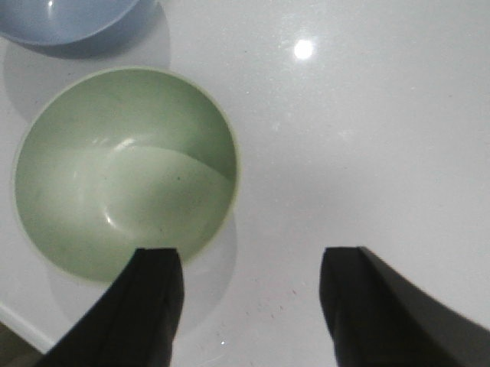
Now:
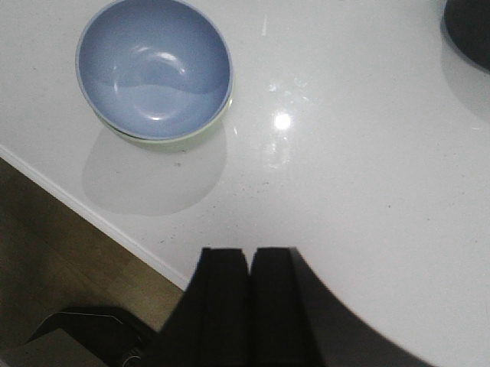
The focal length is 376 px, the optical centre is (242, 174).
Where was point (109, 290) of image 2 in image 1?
hidden
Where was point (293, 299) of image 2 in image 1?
on the gripper
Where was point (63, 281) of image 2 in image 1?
hidden
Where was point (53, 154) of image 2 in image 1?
out of view
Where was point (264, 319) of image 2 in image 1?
on the gripper
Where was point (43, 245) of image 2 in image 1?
hidden
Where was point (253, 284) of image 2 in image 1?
on the gripper
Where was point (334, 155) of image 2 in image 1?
[393, 242]
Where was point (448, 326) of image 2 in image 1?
out of view
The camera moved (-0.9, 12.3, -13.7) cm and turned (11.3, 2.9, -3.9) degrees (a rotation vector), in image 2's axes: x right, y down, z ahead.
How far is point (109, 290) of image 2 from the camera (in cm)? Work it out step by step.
Same point in image 1: hidden, so can't triangulate
Estimated depth ≈ 107.7 cm
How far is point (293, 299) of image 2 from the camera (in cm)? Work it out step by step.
Same point in image 1: it moves with the camera, so can't triangulate
Estimated depth ≈ 9.0 cm
